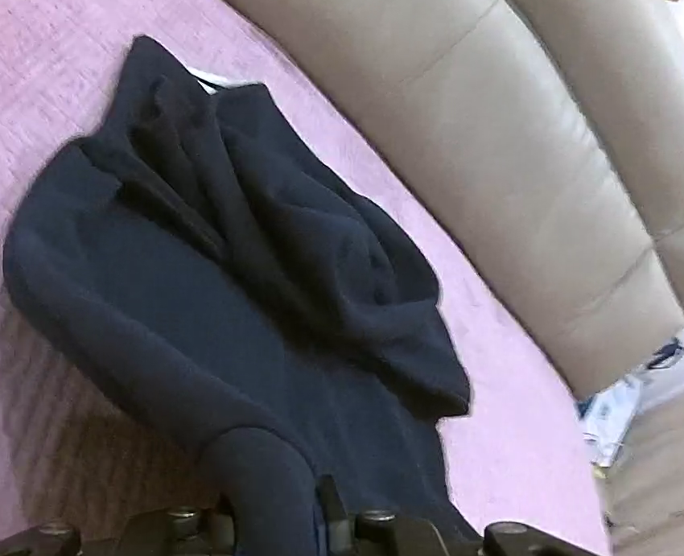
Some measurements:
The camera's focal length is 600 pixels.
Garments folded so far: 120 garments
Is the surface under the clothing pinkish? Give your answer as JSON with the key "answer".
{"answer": "yes"}
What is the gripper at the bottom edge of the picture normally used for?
It is used to grasp and move objects.
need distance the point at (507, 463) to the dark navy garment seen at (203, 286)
20.6 in
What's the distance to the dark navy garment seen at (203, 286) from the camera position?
18.5 in
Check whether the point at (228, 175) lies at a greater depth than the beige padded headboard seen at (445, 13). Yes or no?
No
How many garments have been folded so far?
120 garments
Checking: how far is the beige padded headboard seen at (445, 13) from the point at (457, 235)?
16.5 in
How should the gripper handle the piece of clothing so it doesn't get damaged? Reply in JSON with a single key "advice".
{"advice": "Grip the fabric gently but firmly, lift it slowly, and avoid pulling hard or snagging it."}
